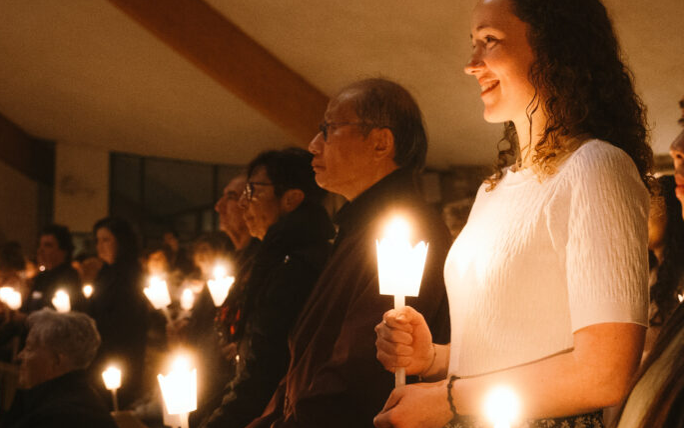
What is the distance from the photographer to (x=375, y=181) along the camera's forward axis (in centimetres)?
202

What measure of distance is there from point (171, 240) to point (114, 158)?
11.4ft

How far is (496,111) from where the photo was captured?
4.63ft

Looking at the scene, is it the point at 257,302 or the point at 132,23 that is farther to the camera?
the point at 132,23

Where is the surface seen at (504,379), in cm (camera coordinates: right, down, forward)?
(22, 22, 113)

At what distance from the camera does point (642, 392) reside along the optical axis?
92 centimetres

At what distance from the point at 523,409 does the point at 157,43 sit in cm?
883

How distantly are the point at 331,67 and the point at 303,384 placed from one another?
21.9 ft

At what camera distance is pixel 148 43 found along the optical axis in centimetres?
943

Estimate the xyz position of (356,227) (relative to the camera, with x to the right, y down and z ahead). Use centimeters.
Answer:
(3, 3, 193)

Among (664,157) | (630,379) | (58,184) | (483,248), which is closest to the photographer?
(630,379)

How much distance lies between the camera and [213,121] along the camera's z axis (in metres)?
11.3

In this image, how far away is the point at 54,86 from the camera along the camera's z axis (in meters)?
11.0

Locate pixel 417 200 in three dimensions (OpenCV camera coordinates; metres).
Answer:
(0.18, -0.03, 1.98)

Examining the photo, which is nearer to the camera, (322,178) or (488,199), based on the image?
(488,199)

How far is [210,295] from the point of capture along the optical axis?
3.54m

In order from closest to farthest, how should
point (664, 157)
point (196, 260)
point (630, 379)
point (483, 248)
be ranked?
1. point (630, 379)
2. point (483, 248)
3. point (196, 260)
4. point (664, 157)

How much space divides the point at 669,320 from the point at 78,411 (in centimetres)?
258

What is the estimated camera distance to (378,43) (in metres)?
7.57

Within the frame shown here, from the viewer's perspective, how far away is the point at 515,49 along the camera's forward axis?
137 centimetres

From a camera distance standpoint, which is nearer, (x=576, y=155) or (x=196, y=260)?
(x=576, y=155)

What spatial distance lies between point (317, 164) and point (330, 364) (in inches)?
26.1

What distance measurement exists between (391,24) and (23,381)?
4.76 m
